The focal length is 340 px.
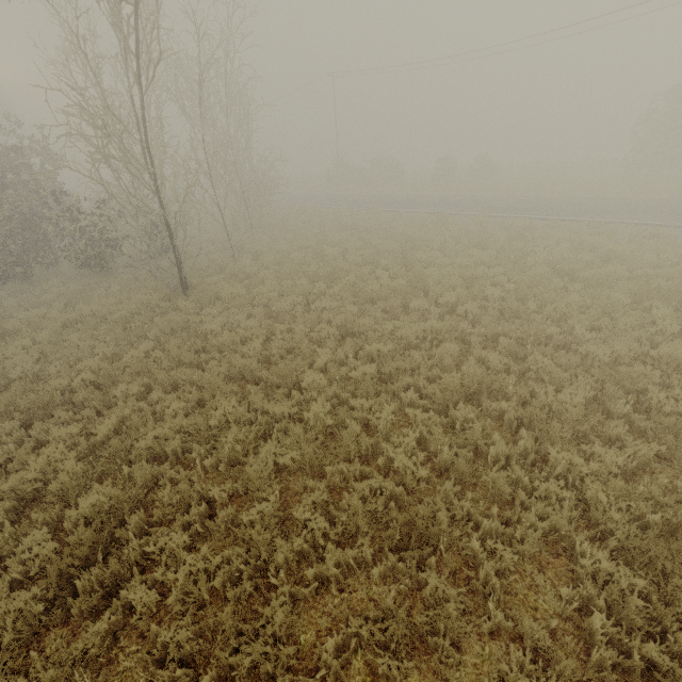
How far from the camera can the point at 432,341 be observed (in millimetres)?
8953

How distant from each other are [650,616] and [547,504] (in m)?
1.39

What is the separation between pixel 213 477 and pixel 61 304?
11681 mm

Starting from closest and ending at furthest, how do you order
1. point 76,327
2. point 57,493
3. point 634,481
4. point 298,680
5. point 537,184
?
point 298,680, point 634,481, point 57,493, point 76,327, point 537,184

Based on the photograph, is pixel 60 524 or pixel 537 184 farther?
pixel 537 184

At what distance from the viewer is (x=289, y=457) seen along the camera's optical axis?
5527mm

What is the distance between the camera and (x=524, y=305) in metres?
10.0

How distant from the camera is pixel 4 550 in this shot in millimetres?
4883

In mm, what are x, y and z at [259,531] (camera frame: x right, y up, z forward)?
(-1070, -2497, 4477)

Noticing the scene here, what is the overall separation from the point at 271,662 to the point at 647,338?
9704 mm

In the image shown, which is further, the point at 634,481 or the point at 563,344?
the point at 563,344

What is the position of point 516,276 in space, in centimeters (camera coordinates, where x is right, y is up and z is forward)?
(611, 225, 1188)

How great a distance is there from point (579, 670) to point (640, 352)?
6.37 m

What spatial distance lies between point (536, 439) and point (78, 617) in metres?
7.00

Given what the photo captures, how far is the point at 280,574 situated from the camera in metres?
4.00

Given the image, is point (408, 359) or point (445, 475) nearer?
point (445, 475)

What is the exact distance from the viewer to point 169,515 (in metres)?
5.30

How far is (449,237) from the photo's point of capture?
16984mm

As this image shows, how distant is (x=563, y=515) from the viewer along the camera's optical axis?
4320mm

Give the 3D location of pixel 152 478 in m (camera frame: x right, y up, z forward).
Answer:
(-3.24, -2.38, 5.87)

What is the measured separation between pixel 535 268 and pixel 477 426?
8.84m

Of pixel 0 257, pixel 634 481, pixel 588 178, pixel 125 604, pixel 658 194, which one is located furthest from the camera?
pixel 588 178

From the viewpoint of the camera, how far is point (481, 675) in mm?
3418
